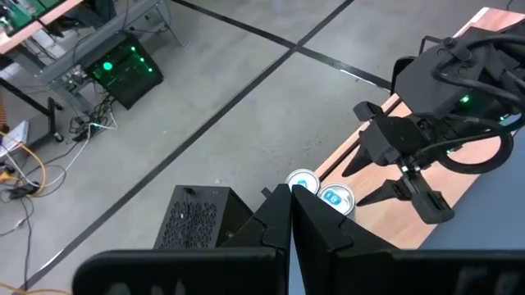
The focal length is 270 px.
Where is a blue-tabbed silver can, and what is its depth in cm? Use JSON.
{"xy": [336, 193], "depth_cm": 37.2}
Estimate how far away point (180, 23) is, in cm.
307.9
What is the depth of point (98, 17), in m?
2.529
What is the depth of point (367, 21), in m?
2.079
